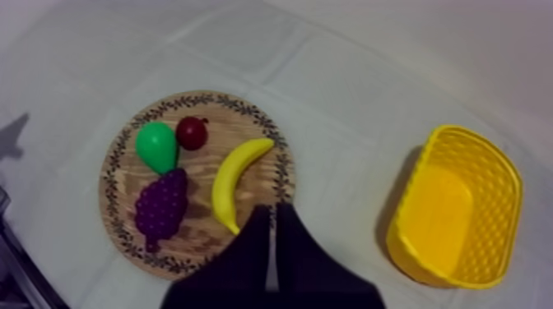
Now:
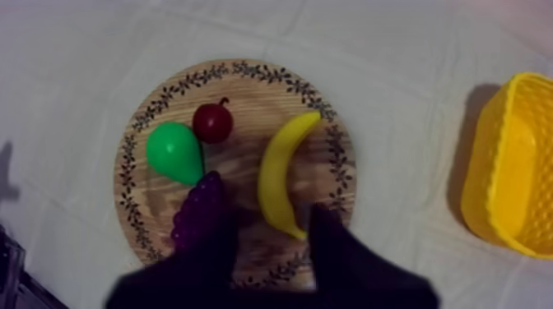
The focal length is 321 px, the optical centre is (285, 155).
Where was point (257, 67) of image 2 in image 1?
[235, 102]
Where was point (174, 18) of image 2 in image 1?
[184, 55]
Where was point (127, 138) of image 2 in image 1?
[124, 131]
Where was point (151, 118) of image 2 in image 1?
[147, 121]
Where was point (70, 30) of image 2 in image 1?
[103, 44]
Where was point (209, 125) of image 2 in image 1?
[188, 132]
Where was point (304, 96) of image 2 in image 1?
[265, 128]
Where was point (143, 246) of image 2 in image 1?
[111, 214]
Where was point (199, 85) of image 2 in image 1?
[189, 105]
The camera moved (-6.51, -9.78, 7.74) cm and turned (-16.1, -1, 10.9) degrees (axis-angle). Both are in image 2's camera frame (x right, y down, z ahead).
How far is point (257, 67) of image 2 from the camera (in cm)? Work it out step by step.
Same point in image 1: (235, 102)
Lens distortion: small
Corrected for the turn = (235, 102) rotated by (16.1, 1, -10.9) degrees = (218, 14)
Disparity in y = 14 - 67 = -53 px
Pixels from centre = 14 - 155 = -141 px
Depth = (focal length * move down - pixels from centre * move ahead) / disparity = (321 * (-9.78) - (-141) * 7.74) / (-53) = (-3139.38 - (-1091.34)) / (-53) = -2048.04 / (-53) = 38.6 cm
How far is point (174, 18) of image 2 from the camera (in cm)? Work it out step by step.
Same point in image 1: (184, 55)
Lens distortion: too large to triangulate
Depth ~ 41.7 cm
